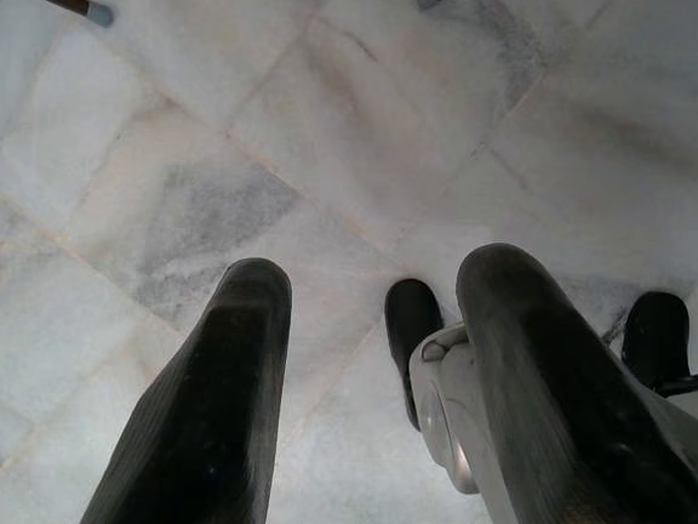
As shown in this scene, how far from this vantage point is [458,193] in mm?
634

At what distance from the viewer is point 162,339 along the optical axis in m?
0.663

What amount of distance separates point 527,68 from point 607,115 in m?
0.118

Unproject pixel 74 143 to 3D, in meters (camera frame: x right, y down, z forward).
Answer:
(-0.377, -0.162, 0.665)

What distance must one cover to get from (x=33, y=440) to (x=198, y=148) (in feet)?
1.526

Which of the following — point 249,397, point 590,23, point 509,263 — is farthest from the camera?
point 590,23

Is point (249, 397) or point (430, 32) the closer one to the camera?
point (249, 397)

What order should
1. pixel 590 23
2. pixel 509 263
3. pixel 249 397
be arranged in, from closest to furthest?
1. pixel 249 397
2. pixel 509 263
3. pixel 590 23

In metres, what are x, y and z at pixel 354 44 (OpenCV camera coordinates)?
(0.007, -0.285, 0.639)

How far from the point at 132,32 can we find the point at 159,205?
0.238m

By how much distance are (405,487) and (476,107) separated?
501mm

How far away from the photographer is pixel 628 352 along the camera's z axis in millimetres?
603

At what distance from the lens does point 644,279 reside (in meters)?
0.624

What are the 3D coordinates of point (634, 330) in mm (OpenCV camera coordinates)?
(352, 84, 606)

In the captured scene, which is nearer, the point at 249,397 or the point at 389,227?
the point at 249,397

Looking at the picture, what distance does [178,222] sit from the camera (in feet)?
2.160

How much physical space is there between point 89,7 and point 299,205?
377mm

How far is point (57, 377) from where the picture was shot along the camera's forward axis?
67.2cm

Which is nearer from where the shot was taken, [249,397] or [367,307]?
[249,397]

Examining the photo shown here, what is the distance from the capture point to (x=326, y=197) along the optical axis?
2.114ft

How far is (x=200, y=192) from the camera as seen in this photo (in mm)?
655

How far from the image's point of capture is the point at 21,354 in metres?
0.675

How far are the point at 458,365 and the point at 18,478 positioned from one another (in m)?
0.686
